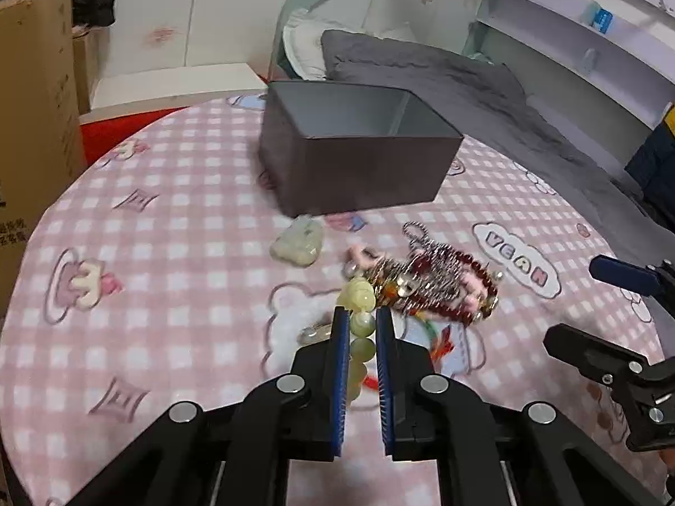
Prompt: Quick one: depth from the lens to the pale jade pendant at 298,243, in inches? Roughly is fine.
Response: Around 9 in.

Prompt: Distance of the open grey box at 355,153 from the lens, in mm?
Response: Estimated at 225 mm.

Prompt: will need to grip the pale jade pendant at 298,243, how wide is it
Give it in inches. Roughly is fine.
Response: The pale jade pendant at 298,243: about 1 in.

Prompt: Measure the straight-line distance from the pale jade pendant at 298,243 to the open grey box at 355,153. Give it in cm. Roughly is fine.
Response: Around 7 cm, point to point.

